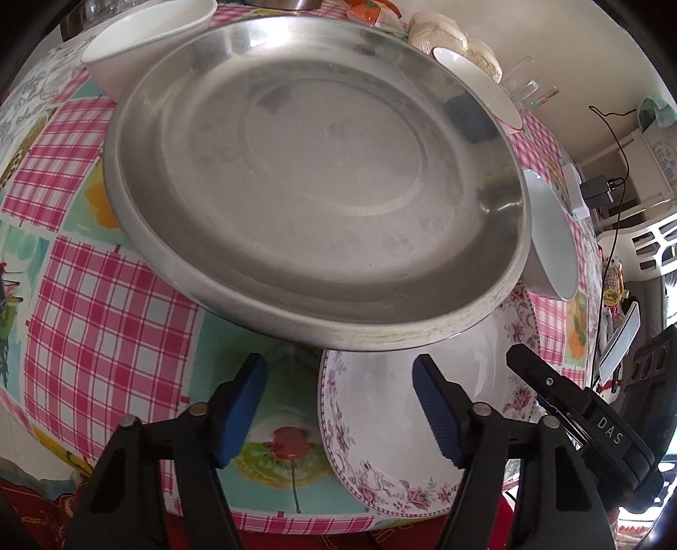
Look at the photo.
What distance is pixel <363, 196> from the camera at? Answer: I'd say 12.4 centimeters.
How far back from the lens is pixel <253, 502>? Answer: Maybe 10.1 centimeters.
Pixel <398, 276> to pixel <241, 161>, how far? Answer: Best guess: 9.4 centimeters.
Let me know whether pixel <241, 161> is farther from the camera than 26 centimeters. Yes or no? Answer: No
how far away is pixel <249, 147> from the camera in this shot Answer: The depth is 11.1 centimeters.
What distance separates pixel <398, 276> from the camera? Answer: Roughly 11.8 centimeters.
